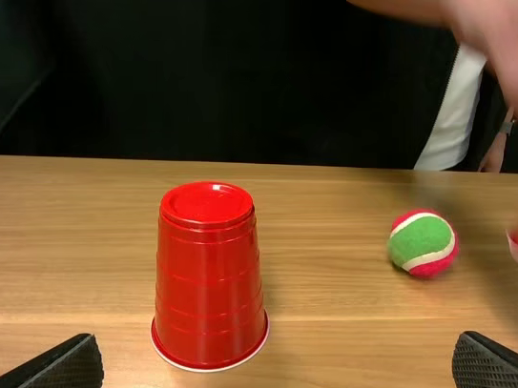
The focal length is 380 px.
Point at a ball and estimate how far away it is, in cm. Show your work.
Pixel: (423, 243)
Endpoints: (387, 244), (457, 244)
Apparent size = 457 - 387 = 70 px
True size: about 6.4 cm
Distance = focal length * true size / apparent size = 380 * 6.4 / 70 = 34.7 cm
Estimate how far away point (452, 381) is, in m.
0.273
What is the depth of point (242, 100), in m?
0.645
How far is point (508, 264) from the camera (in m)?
0.410
